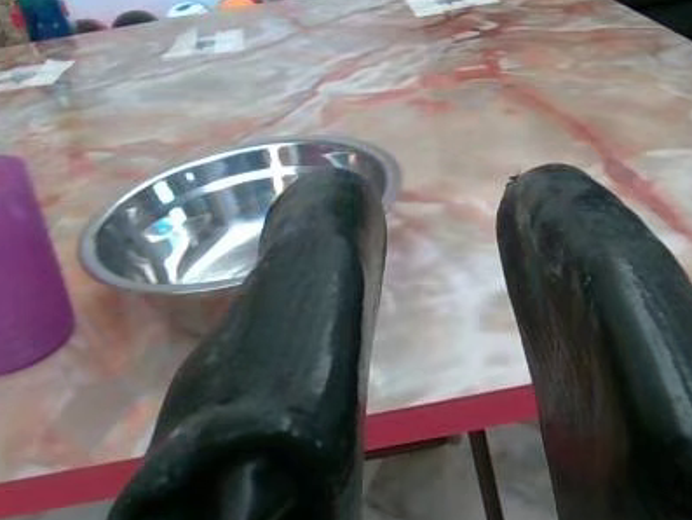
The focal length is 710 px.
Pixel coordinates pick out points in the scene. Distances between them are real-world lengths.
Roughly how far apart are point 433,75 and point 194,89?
0.237 metres

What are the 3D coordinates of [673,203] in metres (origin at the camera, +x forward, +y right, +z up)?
(0.354, 0.172, 0.030)

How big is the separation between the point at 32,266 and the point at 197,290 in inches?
3.86

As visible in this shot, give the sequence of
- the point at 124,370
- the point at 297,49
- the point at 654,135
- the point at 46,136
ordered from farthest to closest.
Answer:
the point at 297,49 > the point at 46,136 > the point at 654,135 > the point at 124,370

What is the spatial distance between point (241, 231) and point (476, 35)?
1.409 ft

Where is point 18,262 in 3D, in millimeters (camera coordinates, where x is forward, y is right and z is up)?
(316, -139, -1)

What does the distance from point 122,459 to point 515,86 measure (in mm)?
417

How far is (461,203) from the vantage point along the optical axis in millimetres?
396

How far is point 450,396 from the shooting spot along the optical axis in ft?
0.867

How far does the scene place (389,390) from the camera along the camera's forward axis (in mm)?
275

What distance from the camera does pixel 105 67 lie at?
850 millimetres

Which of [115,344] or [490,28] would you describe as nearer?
[115,344]

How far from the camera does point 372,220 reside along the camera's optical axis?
87 millimetres

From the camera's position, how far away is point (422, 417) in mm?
265

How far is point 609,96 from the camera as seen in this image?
1.643 feet

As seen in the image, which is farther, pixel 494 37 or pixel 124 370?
pixel 494 37

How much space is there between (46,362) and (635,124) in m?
0.372

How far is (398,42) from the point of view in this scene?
72.8 cm

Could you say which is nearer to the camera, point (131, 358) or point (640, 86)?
point (131, 358)

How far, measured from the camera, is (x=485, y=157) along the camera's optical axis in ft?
1.458

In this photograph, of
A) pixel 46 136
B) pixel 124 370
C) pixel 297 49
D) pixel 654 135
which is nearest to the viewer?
pixel 124 370

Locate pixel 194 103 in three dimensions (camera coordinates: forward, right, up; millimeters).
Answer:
(658, -136, 141)

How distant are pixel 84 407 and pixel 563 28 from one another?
0.571 m
